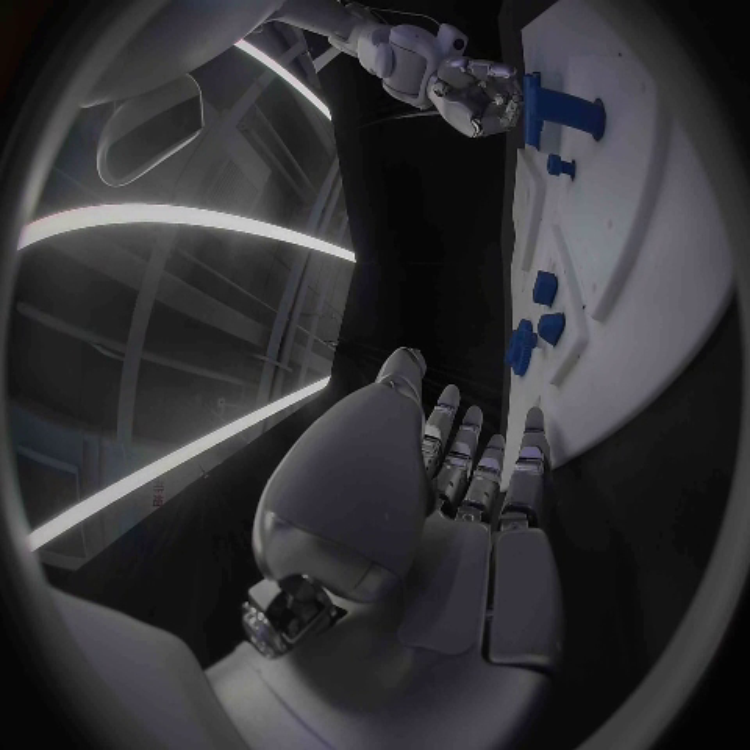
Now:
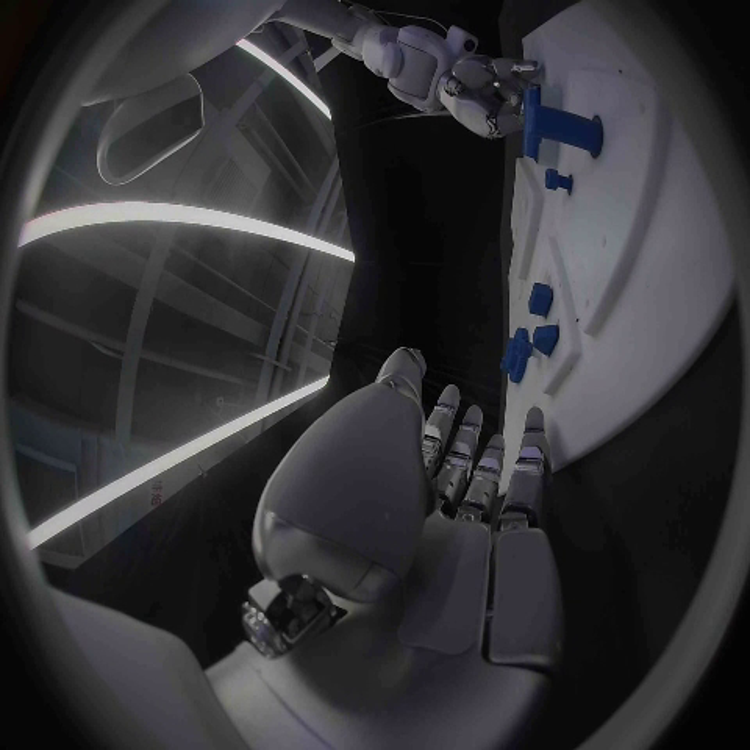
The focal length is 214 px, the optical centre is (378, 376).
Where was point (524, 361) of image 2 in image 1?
[528, 352]
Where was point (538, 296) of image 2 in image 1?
[542, 284]
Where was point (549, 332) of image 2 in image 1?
[554, 320]
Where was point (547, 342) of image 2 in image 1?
[553, 331]
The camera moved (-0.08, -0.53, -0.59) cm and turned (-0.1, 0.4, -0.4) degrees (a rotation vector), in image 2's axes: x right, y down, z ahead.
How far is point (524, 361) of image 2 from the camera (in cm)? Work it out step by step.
In image 1: (528, 352)
Lens distortion: too large to triangulate
Depth by eye ≈ 19.7 cm
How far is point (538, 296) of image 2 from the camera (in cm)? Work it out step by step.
In image 1: (542, 284)
Lens distortion: too large to triangulate
Depth by eye ≈ 13.0 cm
